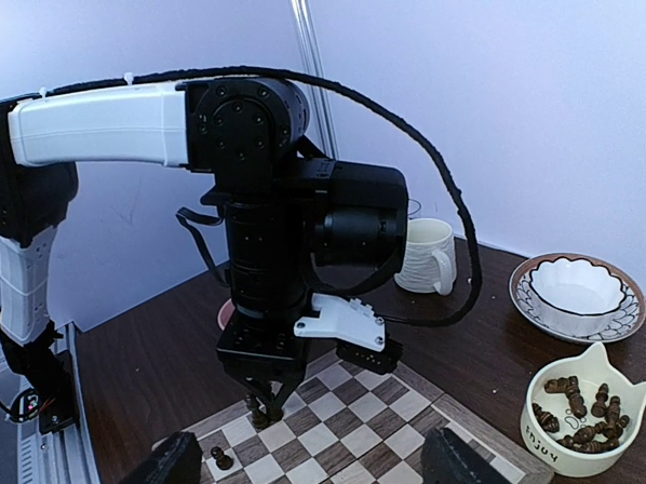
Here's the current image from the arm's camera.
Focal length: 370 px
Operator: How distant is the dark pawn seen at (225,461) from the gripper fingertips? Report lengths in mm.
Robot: 271 millimetres
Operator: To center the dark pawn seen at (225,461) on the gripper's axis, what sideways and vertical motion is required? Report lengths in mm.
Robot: left by 80 millimetres / down by 218 millimetres
